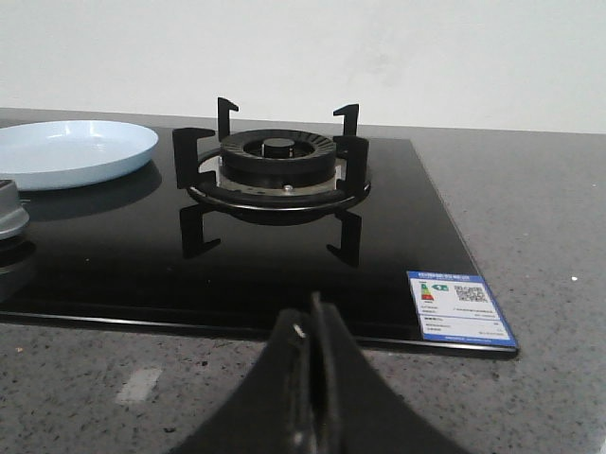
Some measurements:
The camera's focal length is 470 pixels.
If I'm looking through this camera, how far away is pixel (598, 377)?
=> 227 millimeters.
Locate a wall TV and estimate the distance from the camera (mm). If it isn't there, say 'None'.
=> None
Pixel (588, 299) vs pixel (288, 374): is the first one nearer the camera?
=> No.
